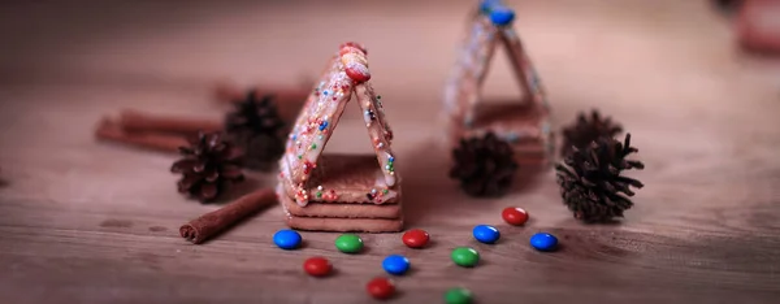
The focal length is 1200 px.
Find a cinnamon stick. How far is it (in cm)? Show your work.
Pixel: (165, 124)
Edge pixels: (120, 120), (221, 127)
Span in the image = sqrt((221 - 120)^2 + (127 - 120)^2) = 101 px
Actual span: about 6.0 cm
Depth = focal length * actual span / span in the image = 1200 * 6.0 / 101 = 71.3 cm
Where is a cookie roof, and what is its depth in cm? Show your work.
Pixel: (330, 112)
Edge pixels: (300, 186), (365, 51)
Span in the image = sqrt((365 - 300)^2 + (186 - 51)^2) = 150 px
Actual span: about 7.2 cm
Depth = focal length * actual span / span in the image = 1200 * 7.2 / 150 = 57.6 cm
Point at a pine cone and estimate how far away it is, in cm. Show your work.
Pixel: (598, 179)
Edge pixels: (575, 217), (628, 134)
Span in the image = sqrt((628 - 575)^2 + (217 - 134)^2) = 98 px
Actual span: about 4.9 cm
Depth = focal length * actual span / span in the image = 1200 * 4.9 / 98 = 60.0 cm
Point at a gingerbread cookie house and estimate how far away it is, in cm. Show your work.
Pixel: (341, 174)
Edge pixels: (339, 230), (342, 44)
Span in the image = sqrt((342 - 339)^2 + (230 - 44)^2) = 186 px
Actual span: about 9.1 cm
Depth = focal length * actual span / span in the image = 1200 * 9.1 / 186 = 58.7 cm
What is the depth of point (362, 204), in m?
0.584
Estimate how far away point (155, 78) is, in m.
0.814
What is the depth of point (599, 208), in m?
0.591
